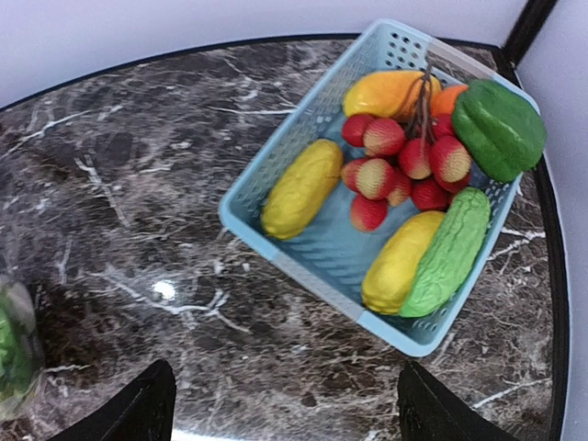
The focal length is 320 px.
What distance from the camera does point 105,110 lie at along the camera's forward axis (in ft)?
1.38

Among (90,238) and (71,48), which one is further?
(71,48)

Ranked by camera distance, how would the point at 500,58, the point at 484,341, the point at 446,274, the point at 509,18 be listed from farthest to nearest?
the point at 500,58 → the point at 509,18 → the point at 484,341 → the point at 446,274

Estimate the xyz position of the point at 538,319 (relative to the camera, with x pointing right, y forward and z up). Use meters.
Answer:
(0.290, 0.267, -0.112)

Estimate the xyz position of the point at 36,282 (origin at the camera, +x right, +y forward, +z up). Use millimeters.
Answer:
(-366, 357, -90)

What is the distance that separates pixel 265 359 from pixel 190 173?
0.756 feet

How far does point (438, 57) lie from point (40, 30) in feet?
2.01

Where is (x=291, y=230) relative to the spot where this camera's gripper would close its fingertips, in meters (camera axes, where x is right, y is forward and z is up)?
(0.005, 0.194, 0.044)

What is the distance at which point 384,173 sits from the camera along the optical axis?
10.40 inches

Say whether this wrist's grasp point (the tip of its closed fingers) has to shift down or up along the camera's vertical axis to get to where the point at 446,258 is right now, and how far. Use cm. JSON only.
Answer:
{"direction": "up", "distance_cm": 2.3}

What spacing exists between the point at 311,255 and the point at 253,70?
0.877 feet

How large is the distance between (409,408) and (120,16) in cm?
56.0

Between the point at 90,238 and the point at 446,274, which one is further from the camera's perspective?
the point at 90,238

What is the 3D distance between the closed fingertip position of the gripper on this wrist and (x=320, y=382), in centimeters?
22.4

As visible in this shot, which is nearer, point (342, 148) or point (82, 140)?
point (342, 148)

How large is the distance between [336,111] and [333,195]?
101mm

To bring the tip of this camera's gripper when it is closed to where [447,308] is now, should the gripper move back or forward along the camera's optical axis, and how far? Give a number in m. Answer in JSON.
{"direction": "forward", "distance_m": 0.126}

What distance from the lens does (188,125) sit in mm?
388

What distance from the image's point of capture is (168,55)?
17.23 inches

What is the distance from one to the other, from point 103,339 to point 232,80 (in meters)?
0.38

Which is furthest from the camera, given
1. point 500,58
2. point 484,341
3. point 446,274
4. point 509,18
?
point 500,58

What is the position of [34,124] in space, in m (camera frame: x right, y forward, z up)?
(-0.478, 0.448, 0.184)

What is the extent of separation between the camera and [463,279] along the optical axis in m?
0.22

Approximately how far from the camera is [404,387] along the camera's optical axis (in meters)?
0.09

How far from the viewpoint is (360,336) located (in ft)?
0.96

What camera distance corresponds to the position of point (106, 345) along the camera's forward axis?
0.32 m

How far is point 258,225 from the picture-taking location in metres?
0.31
